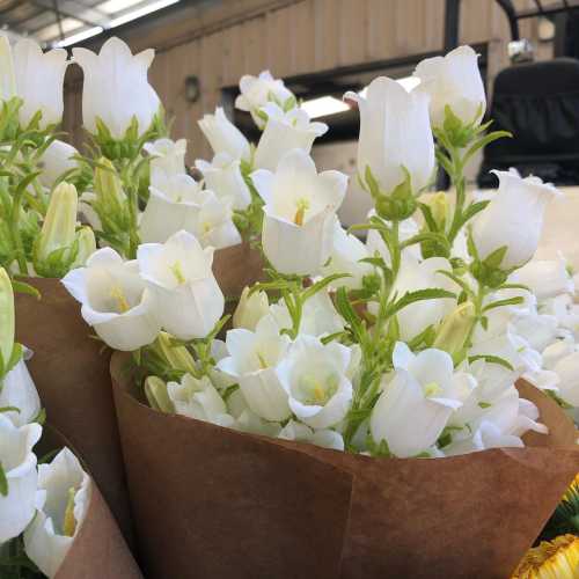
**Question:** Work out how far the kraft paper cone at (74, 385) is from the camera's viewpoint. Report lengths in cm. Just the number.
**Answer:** 50.7

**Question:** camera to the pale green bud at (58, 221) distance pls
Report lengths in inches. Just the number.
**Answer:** 19.8

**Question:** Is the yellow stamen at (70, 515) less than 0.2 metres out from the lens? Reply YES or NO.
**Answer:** NO

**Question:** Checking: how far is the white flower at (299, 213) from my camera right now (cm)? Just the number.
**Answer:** 48.3

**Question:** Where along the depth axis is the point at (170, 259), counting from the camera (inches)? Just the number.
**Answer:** 18.6

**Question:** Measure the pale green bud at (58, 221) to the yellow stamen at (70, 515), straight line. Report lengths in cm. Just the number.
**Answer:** 14.0

